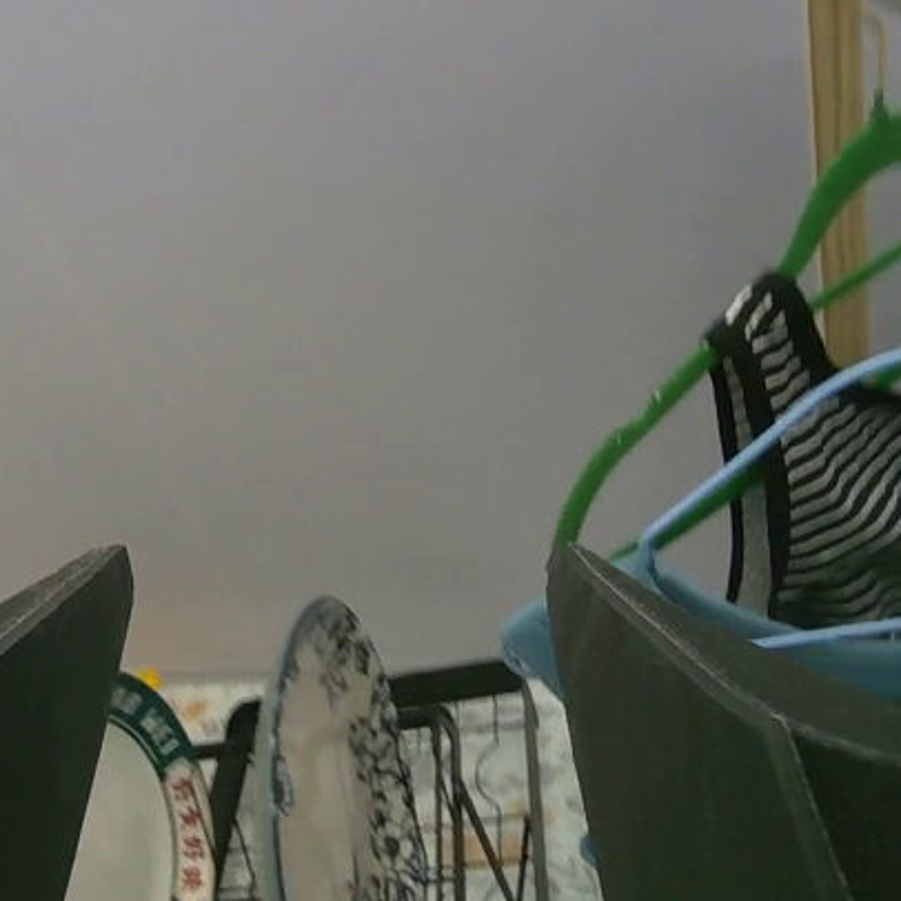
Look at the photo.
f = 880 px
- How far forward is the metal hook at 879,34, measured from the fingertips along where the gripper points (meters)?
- approximately 0.35m
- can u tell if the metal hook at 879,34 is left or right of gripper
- right
